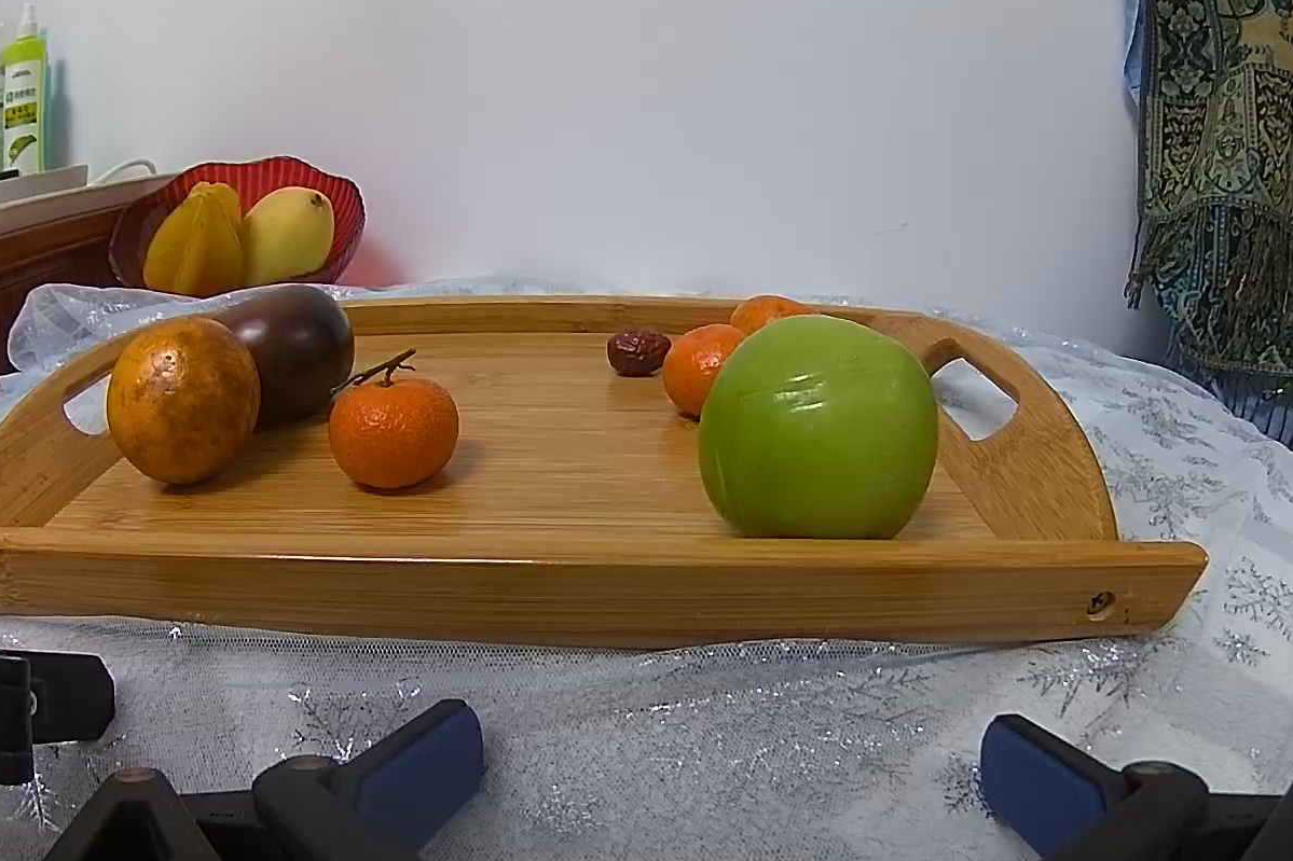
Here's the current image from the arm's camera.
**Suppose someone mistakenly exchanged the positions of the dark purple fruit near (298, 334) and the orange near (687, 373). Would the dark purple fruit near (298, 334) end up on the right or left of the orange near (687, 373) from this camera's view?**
Right

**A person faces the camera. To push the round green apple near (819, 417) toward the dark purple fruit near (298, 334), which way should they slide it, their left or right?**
Right

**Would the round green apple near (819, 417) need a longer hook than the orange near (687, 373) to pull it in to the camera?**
No

